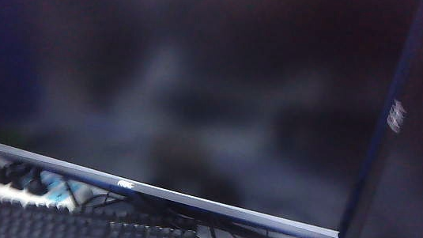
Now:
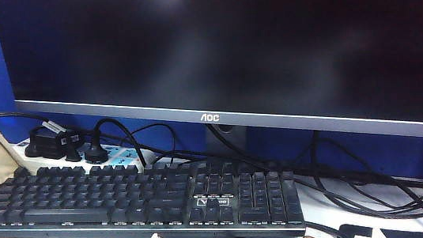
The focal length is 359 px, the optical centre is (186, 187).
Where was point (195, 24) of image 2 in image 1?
[115, 113]
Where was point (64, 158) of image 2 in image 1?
[9, 184]
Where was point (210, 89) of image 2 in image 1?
[126, 162]
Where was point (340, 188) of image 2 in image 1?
out of view
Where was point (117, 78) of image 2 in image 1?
[52, 138]
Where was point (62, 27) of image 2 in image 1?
[7, 90]
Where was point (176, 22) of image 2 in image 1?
[100, 108]
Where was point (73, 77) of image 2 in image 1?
[15, 129]
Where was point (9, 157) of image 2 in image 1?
out of view
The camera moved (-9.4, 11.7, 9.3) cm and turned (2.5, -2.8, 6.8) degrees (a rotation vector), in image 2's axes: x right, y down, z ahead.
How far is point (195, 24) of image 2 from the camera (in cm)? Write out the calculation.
Same point in image 1: (115, 113)
Lens distortion: small
With the camera's turn undone = (115, 113) rotated by (-2.5, 2.8, -6.8) degrees = (126, 137)
Parallax in y = 137 - 24 = 113 px
Pixels from centre = 137 - 187 = -50 px
Depth = (focal length * move down - pixels from centre * move ahead) / parallax = (359 * 11.7 - (-50) * 9.3) / 113 = (4200.3 - (-465)) / 113 = 4665.3 / 113 = 41.3 cm
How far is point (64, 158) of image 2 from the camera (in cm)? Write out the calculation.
Same point in image 1: (9, 184)
Lens distortion: small
With the camera's turn undone = (9, 184) rotated by (-2.5, 2.8, -6.8) degrees = (32, 219)
Parallax in y = 219 - 158 = 61 px
Pixels from centre = 219 - 187 = 32 px
Depth = (focal length * move down - pixels from centre * move ahead) / parallax = (359 * 11.7 - 32 * 9.3) / 61 = (4200.3 - 297.6) / 61 = 3902.7 / 61 = 64.0 cm
